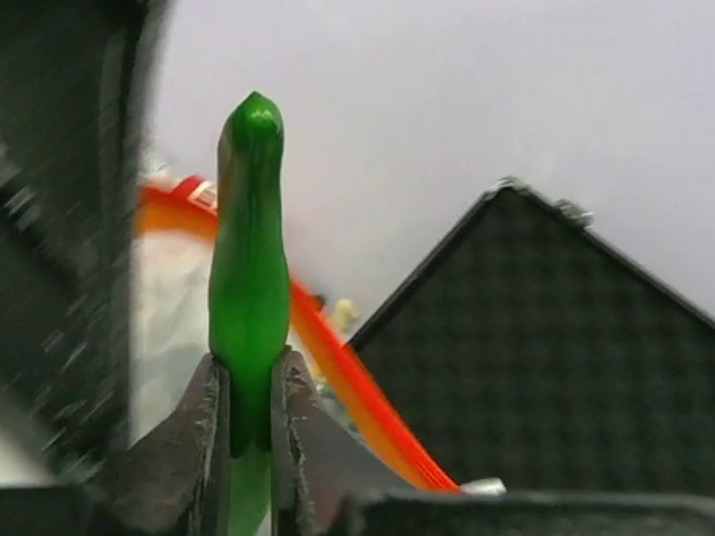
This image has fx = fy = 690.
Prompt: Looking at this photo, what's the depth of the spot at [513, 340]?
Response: 50.9 centimeters

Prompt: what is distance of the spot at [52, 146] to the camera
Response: 10.0 centimeters

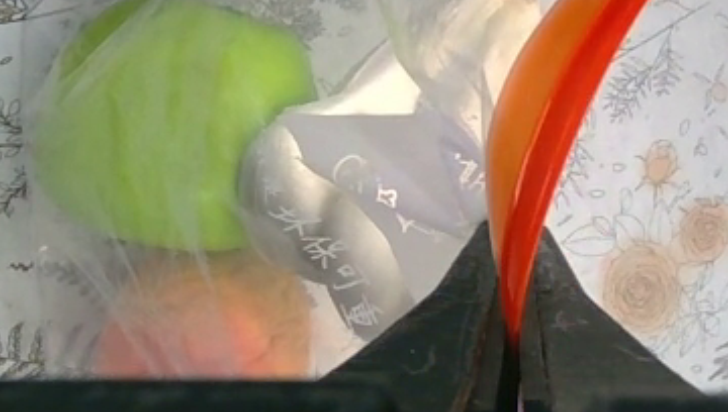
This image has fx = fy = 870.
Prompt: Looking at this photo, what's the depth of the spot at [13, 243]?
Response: 30.2 centimeters

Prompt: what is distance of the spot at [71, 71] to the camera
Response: 28.7 centimeters

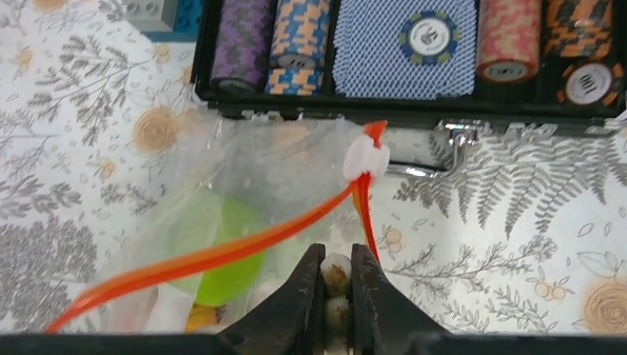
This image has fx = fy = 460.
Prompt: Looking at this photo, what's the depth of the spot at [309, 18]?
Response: 32.1 centimeters

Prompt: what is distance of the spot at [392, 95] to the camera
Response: 31.3 centimeters

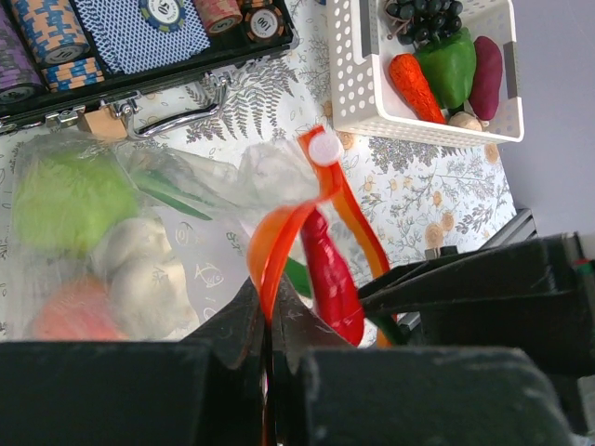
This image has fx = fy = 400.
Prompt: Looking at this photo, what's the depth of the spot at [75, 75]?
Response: 27.4 centimeters

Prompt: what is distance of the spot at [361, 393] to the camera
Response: 3.2 centimeters

